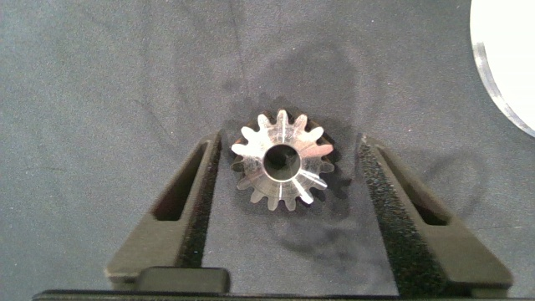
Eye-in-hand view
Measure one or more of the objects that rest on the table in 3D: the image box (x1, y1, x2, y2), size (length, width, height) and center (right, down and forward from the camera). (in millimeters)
1. silver metal gear: [232, 110, 334, 211]; [42, 41, 21]; [7, 3, 125] mm

